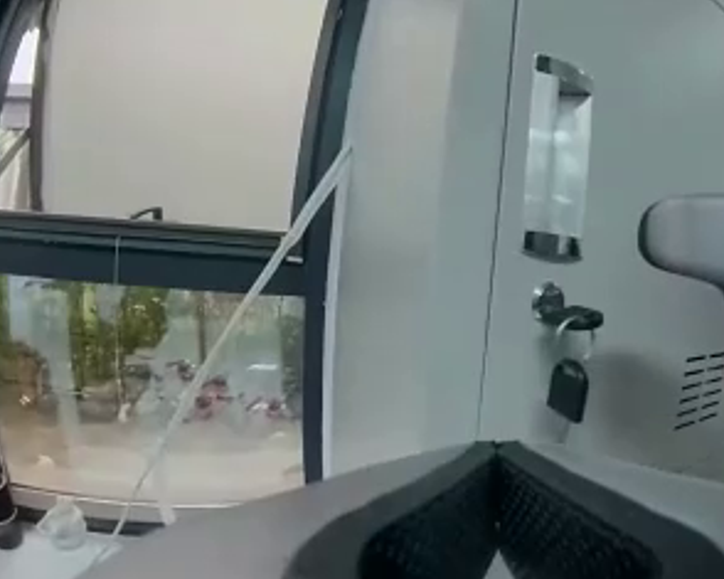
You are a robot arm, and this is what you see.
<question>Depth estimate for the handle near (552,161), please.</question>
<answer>161 mm</answer>
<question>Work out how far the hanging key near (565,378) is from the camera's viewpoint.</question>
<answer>142 mm</answer>
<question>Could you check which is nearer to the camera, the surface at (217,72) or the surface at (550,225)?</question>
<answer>The surface at (550,225)</answer>
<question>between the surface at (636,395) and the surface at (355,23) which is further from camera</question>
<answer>The surface at (355,23)</answer>
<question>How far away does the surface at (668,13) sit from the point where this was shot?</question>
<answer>161 mm</answer>
